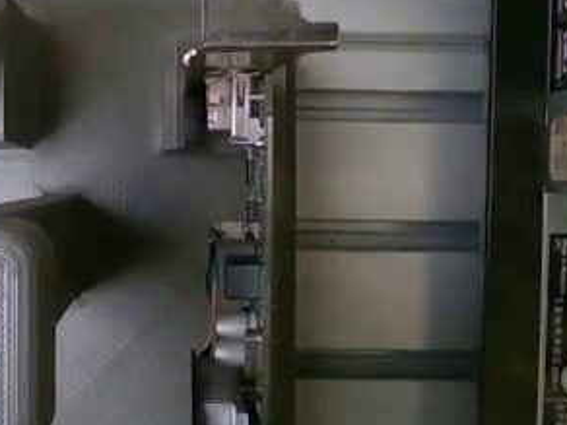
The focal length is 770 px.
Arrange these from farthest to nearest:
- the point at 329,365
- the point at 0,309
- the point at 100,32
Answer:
the point at 329,365
the point at 100,32
the point at 0,309

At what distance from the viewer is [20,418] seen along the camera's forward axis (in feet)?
0.272

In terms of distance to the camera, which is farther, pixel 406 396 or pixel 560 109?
pixel 406 396

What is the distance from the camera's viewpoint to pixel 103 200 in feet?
0.720

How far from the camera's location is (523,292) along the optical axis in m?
0.231

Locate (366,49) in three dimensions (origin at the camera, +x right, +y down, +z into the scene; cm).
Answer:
(2.5, -5.0, 23.8)

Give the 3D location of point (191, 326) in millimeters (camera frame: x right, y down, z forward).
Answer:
(-27, 34, 225)

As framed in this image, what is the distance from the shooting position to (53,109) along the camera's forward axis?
21.6cm

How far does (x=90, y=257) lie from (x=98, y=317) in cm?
1.8

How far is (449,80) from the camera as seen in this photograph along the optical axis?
24.2 centimetres

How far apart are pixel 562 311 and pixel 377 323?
0.167ft

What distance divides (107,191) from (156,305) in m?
0.036

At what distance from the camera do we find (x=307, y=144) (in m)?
0.236

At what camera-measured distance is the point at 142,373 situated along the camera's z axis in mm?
223

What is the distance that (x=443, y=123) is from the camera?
0.242 metres

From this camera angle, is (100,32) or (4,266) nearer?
(4,266)

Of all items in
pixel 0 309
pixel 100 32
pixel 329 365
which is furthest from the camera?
pixel 329 365

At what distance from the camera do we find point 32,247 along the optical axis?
8.5cm

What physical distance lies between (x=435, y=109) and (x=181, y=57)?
92 millimetres

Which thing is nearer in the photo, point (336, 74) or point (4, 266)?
point (4, 266)

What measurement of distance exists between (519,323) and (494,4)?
0.091 m

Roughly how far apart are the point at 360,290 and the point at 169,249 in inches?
2.36

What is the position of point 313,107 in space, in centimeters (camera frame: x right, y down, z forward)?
(0.9, -3.2, 23.6)
